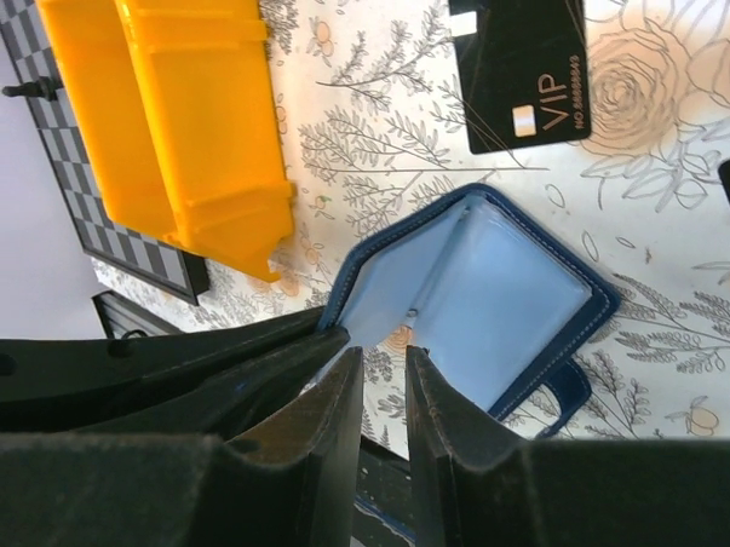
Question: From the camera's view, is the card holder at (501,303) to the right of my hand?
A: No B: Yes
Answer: B: Yes

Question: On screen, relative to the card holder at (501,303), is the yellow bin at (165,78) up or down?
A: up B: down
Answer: A: up

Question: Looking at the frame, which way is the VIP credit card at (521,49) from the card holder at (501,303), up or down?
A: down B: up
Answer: B: up

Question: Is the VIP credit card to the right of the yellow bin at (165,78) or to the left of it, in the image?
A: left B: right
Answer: B: right

